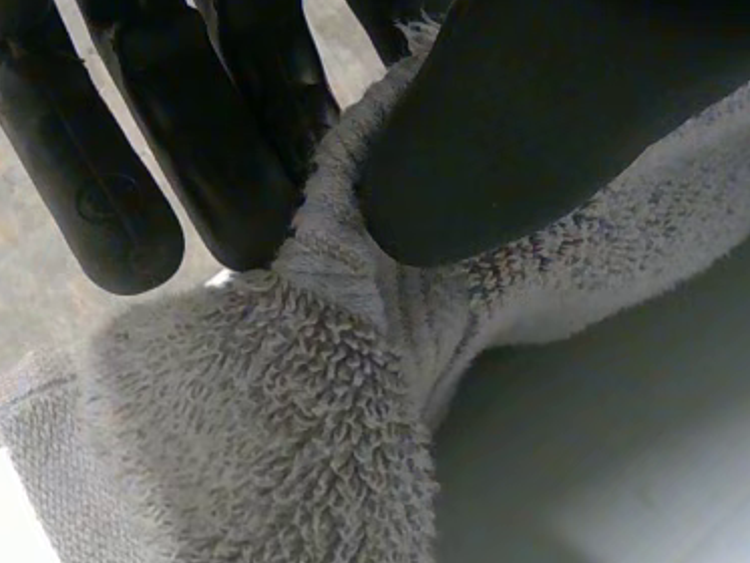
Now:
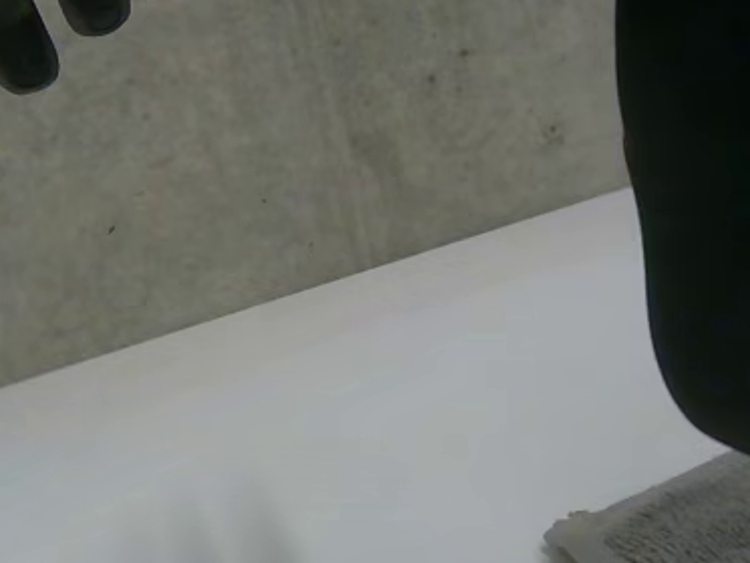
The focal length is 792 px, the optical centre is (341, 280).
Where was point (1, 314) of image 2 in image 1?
[63, 311]
